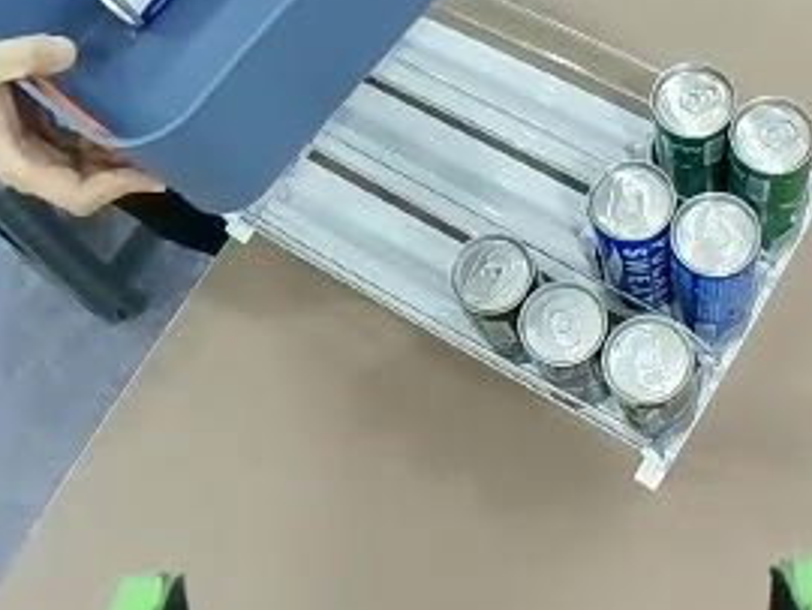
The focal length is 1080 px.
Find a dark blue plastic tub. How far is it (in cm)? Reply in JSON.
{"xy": [215, 97], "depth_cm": 53.1}
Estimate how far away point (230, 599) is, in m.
0.72
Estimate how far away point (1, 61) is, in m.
0.56
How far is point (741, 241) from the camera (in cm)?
60.0
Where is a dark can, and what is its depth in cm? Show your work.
Position in the image: (636, 202)
Opposite edges: (595, 232), (670, 237)
Size in the image = √((670 − 595)² + (237 − 232)²) = 75 px
True size ≈ 4.3 cm
Distance from the camera = focal length × true size / size in the image = 1080 × 4.3 / 75 = 61.9 cm
